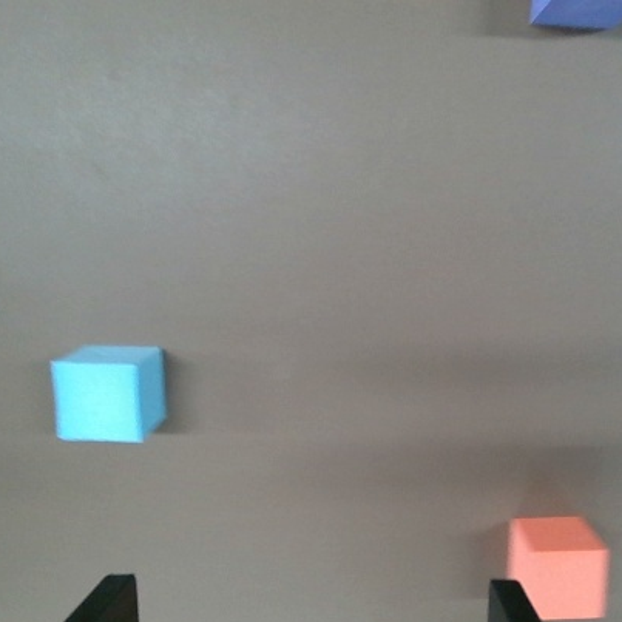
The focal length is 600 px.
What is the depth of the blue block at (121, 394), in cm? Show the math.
Real span ≈ 8.3 cm
Edges: (53, 394), (165, 394)
Span in pixels = 165 − 53 = 112 px
Depth = focal length × real span ÷ span in pixels = 600 × 8.3 ÷ 112 = 44.5 cm
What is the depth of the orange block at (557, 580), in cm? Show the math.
Real span ≈ 8.5 cm
Edges: (557, 516), (557, 619)
Span in pixels = 619 − 516 = 103 px
Depth = focal length × real span ÷ span in pixels = 600 × 8.5 ÷ 103 = 49.5 cm
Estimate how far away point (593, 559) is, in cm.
47.7
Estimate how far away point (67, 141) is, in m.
0.445
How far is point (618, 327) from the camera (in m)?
0.487
